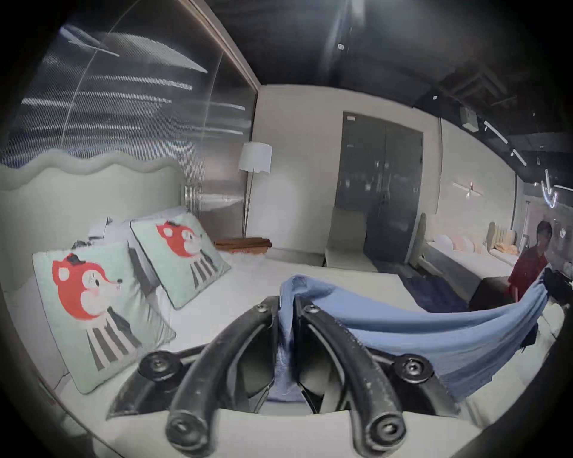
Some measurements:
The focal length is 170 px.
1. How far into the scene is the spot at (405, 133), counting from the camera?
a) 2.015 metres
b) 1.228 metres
a
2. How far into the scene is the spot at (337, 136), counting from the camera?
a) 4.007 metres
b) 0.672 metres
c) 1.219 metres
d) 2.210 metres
d
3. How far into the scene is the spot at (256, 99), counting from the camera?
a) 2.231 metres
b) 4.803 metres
a
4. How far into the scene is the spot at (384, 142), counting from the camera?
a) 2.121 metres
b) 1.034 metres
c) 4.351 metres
a
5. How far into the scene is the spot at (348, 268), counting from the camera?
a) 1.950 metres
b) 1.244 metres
b
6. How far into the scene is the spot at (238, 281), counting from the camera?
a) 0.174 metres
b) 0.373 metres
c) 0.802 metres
c
